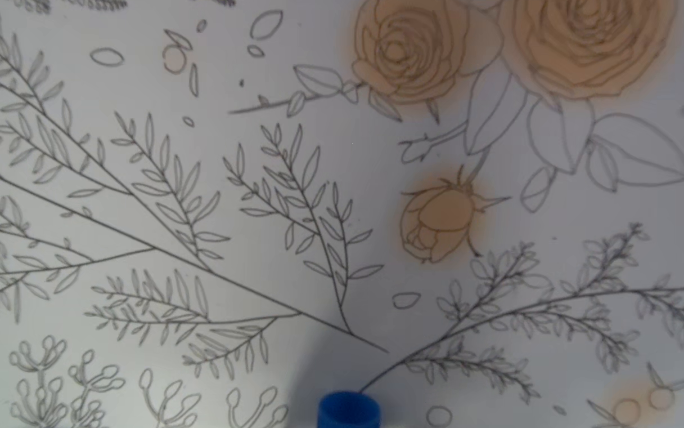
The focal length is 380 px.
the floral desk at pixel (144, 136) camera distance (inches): 4
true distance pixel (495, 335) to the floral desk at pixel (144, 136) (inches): 4
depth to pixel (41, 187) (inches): 4
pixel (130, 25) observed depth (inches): 4
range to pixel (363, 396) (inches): 4
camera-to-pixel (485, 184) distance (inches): 4
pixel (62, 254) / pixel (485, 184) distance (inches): 4
